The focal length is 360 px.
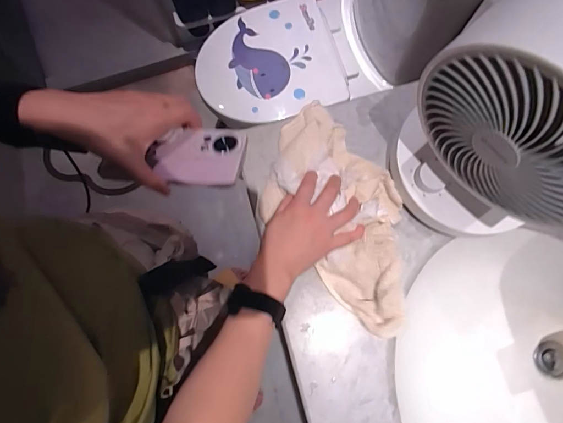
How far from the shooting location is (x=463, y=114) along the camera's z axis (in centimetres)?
32.4

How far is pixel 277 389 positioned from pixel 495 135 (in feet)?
3.698

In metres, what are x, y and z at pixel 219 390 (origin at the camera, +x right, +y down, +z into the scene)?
(-0.059, 0.172, 0.337)

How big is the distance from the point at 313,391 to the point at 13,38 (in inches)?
59.22

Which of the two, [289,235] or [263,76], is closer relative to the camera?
[289,235]

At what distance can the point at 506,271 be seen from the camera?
58.8 cm

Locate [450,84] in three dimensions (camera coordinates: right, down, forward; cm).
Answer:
(14.8, -11.1, 31.7)

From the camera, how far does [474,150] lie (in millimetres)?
334

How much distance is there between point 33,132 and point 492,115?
414mm

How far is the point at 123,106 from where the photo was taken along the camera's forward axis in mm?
363

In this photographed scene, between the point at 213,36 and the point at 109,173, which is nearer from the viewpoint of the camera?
the point at 109,173

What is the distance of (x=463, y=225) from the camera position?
446 millimetres

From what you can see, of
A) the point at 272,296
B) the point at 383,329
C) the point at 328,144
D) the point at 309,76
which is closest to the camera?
the point at 272,296

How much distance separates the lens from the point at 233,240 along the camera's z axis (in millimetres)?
1350

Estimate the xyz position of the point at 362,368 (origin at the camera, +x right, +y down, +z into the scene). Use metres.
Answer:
(0.106, 0.204, 0.460)

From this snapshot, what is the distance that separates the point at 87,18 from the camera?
1.579m

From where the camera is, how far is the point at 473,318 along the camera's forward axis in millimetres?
593

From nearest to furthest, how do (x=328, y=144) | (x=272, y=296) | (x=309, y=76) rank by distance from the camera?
(x=272, y=296) < (x=328, y=144) < (x=309, y=76)

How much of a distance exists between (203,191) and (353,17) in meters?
0.774

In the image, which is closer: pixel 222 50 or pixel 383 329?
pixel 383 329

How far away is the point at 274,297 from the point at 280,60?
30.60 inches

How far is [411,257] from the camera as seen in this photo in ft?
1.600

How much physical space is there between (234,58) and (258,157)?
0.580 metres
